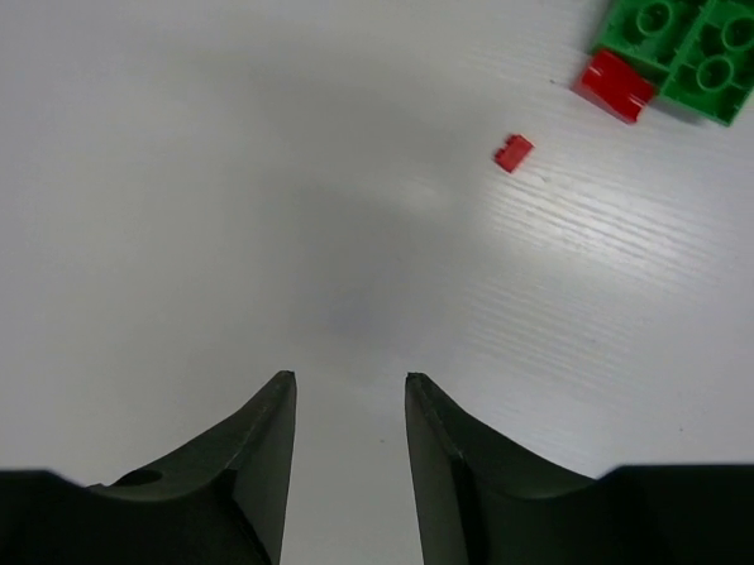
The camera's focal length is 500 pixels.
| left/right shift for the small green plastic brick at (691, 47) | right 14.0 centimeters |
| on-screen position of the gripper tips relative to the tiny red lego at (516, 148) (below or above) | below |
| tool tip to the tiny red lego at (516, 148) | 15.1 centimeters |
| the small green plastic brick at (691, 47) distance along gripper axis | 13.0 centimeters |
